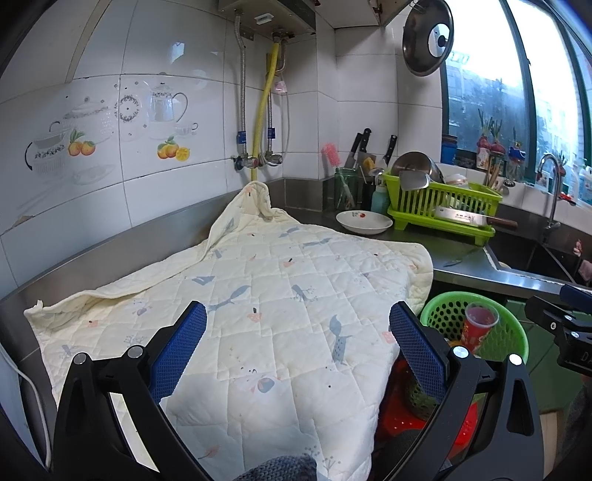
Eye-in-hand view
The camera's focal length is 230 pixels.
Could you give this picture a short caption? A robot gripper reaches toward a patterned quilted cloth draped over a kitchen counter.
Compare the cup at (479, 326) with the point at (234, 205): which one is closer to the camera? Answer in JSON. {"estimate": "cup at (479, 326)"}
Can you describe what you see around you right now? I'm in a tiled kitchen corner, facing a counter spread with a cream quilted cloth that has a faint leafy pattern. To the right are a bright green dish rack, a sink with a curved faucet and a window, with a green basket lower down. My two black gripper fingers with blue pads show at the bottom of the view.
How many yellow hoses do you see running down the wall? Just one
